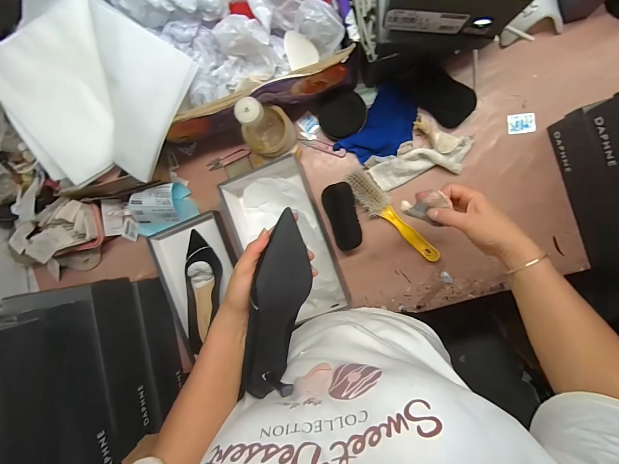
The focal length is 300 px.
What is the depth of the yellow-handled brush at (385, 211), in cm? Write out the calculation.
Opposite edges: (351, 172), (433, 262)
True size across the line of sight ≈ 23.2 cm
Apparent size = √((433 - 351)² + (262 - 172)²) = 122 px
Depth = focal length × true size / apparent size = 300 × 23.2 / 122 = 57.0 cm
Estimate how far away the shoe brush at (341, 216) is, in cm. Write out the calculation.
Opposite edges: (333, 183), (354, 249)
True size across the line of sight ≈ 13.3 cm
Apparent size = √((354 - 333)² + (249 - 183)²) = 69 px
Depth = focal length × true size / apparent size = 300 × 13.3 / 69 = 57.8 cm
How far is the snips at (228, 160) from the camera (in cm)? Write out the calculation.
Opposite edges: (209, 168), (250, 150)
True size across the line of sight ≈ 9.6 cm
Apparent size = √((250 - 209)² + (168 - 150)²) = 45 px
Depth = focal length × true size / apparent size = 300 × 9.6 / 45 = 64.0 cm
